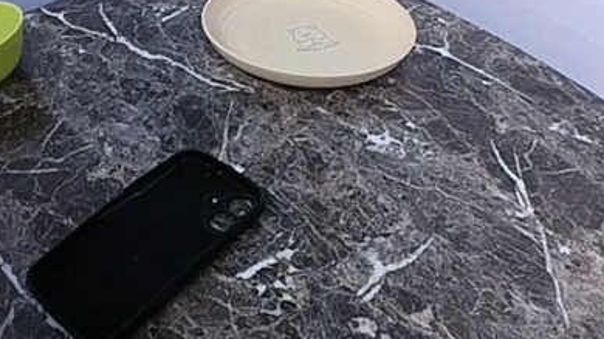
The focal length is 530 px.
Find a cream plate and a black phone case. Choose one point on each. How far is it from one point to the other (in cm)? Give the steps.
Cream plate: at (305, 30), depth ≈ 50.1 cm
Black phone case: at (195, 209), depth ≈ 34.1 cm
Offset in the image plane ≈ 18.3 cm
Depth offset = 50.1 - 34.1 = 16.0 cm
Straight-line distance = sqrt(offset in the image plane^2 + depth offset^2) = sqrt(18.3^2 + 16.0^2) = 24.3 cm
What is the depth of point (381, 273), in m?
0.32
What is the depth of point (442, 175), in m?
0.38
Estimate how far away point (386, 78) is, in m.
0.46
